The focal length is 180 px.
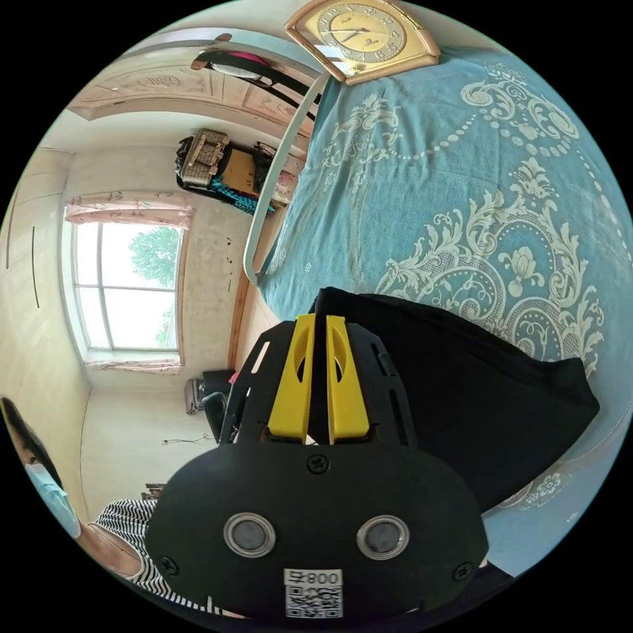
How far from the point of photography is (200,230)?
227.5cm

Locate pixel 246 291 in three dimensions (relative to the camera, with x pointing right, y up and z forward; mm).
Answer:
(-1330, 547, 3193)

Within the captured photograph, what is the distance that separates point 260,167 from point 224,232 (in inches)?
49.72

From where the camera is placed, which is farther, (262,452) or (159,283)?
(159,283)

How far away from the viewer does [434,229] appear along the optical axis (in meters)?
0.241

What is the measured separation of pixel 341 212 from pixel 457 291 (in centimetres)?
32.3

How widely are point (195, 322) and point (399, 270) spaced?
11.850 feet

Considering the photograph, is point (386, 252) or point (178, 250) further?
point (178, 250)

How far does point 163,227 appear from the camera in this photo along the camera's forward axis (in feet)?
6.516

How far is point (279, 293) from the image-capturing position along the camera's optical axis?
633 mm

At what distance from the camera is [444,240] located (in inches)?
9.07

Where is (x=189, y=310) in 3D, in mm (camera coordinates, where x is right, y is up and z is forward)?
(-2294, 206, 2804)

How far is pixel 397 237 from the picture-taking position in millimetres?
297

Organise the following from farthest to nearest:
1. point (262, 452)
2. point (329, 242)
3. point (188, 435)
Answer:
point (188, 435)
point (329, 242)
point (262, 452)

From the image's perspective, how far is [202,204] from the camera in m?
2.076

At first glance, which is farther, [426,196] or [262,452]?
[426,196]

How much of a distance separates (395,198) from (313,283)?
285 mm

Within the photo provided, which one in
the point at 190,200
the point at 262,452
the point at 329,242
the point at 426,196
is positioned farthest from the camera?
the point at 190,200

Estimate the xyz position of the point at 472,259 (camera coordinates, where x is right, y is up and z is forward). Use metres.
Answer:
(0.217, 0.088, 0.199)

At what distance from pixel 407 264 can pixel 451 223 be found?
0.331 ft

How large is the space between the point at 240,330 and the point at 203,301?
36.40 inches

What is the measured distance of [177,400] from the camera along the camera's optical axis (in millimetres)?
3303

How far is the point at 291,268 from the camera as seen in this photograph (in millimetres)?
576
